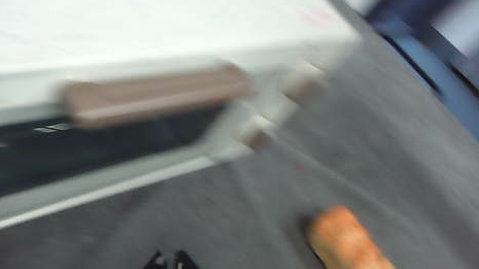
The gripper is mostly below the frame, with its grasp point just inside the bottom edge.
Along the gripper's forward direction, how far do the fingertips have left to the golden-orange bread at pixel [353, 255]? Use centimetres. 31.1 centimetres
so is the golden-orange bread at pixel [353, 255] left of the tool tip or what No
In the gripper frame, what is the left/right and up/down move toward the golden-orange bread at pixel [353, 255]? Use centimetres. 18.6 centimetres right, then 19.5 centimetres down
